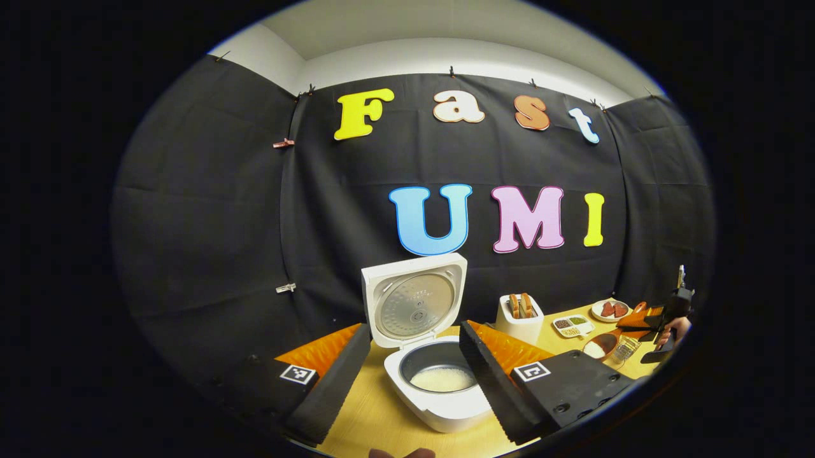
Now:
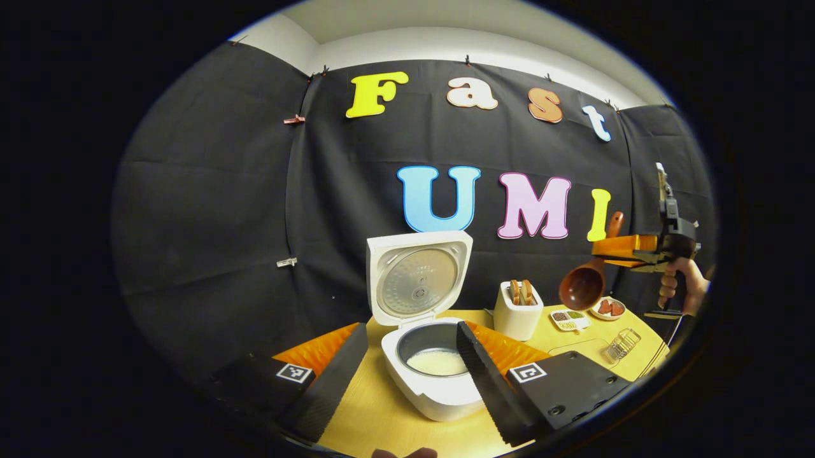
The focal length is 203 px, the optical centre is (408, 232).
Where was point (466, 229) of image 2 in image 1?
[461, 247]
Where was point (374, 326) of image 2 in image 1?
[376, 349]
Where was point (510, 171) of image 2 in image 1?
[501, 185]
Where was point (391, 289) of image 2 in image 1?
[390, 315]
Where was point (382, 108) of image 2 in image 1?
[369, 128]
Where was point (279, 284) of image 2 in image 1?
[279, 309]
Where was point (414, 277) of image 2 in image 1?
[411, 301]
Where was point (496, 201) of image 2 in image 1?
[490, 217]
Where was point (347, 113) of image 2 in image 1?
[336, 135]
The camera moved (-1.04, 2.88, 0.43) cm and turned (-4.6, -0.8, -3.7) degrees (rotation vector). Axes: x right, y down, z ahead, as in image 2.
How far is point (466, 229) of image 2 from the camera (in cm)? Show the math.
In image 1: (461, 247)
Lens distortion: small
Without the rotation = (461, 247) rotated by (4.6, 0.8, 3.7) degrees = (463, 234)
Shift in y = 234 - 229 = 5 px, too small to triangulate
Depth ≈ 79.0 cm
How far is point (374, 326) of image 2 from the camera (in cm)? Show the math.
In image 1: (376, 349)
Lens distortion: too large to triangulate
Depth ≈ 66.6 cm
